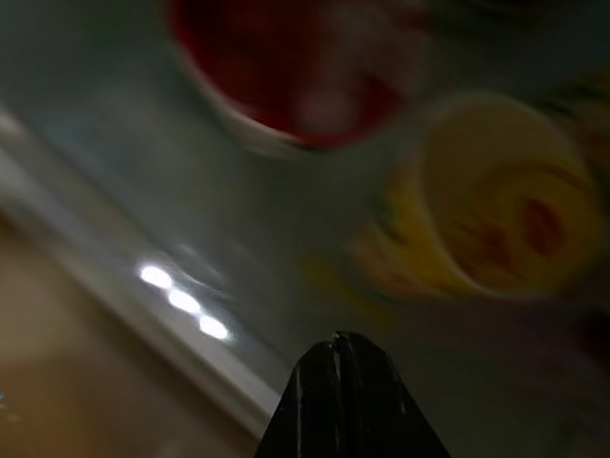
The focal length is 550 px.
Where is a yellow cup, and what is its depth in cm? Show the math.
Position in the image: (428, 206)
Opposite edges: (445, 295), (551, 122)
Apparent size = sqrt((551 - 445)^2 + (295 - 122)^2) = 203 px
Real size ≈ 8.2 cm
Distance = focal length * real size / apparent size = 550 * 8.2 / 203 = 22.2 cm
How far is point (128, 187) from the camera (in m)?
0.279
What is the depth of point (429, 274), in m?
0.223
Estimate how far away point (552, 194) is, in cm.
22.6
